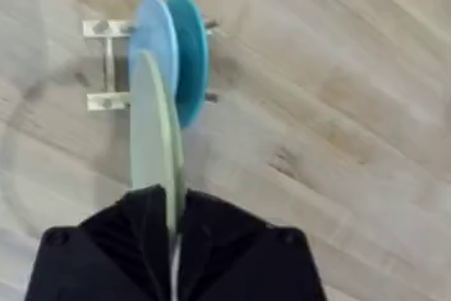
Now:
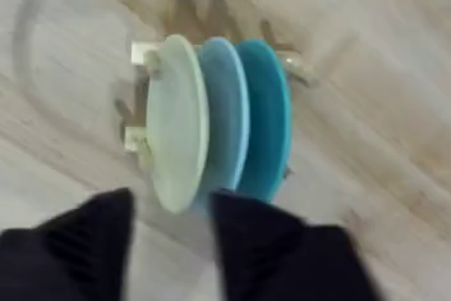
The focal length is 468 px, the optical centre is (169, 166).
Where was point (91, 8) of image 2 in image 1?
[49, 1]
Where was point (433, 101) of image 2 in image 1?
[321, 48]
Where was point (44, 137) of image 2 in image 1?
[22, 111]
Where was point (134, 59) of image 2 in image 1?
[87, 34]
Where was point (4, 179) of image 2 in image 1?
out of view
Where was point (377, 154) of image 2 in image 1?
[290, 96]
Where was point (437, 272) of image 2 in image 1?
[367, 196]
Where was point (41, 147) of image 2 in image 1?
[21, 120]
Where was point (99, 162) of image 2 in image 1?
[70, 127]
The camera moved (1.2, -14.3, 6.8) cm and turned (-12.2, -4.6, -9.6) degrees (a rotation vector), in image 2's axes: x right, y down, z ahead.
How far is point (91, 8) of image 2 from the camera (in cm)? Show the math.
Same point in image 1: (49, 1)
Lens distortion: small
Without the rotation = (49, 1) rotated by (12.2, 4.6, 9.6) degrees = (118, -135)
Parallax in y = -135 - 8 = -143 px
Pixels from centre = -135 - 166 = -301 px
Depth = (focal length · move down - pixels from centre · move ahead) / parallax = (468 · (-14.3) - (-301) · 6.8) / (-143) = (-6692.4 - (-2046.8)) / (-143) = -4645.6 / (-143) = 32.5 cm
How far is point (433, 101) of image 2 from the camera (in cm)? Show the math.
Same point in image 1: (321, 48)
Lens distortion: small
Without the rotation = (321, 48) rotated by (12.2, 4.6, 9.6) degrees = (406, -37)
Parallax in y = -37 - 101 = -138 px
Pixels from centre = -37 - 166 = -203 px
Depth = (focal length · move down - pixels from centre · move ahead) / parallax = (468 · (-14.3) - (-203) · 6.8) / (-138) = (-6692.4 - (-1380.4)) / (-138) = -5312 / (-138) = 38.5 cm
